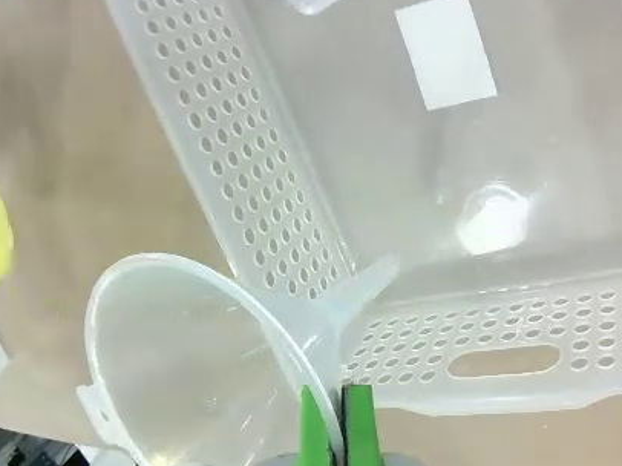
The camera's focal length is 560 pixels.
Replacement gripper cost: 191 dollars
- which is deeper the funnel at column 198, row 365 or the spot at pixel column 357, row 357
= spot at pixel column 357, row 357
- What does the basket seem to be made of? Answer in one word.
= Plastic
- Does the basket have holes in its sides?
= Yes, it does.
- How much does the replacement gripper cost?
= The replacement gripper costs 191 dollars.
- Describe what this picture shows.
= A gripper with green fingers is at the rim of a translucent funnel, beside a whitish basket with perforated sides on a brown surface.
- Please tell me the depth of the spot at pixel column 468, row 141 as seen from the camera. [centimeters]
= 26.4
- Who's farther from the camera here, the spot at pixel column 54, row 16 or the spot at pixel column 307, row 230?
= spot at pixel column 54, row 16
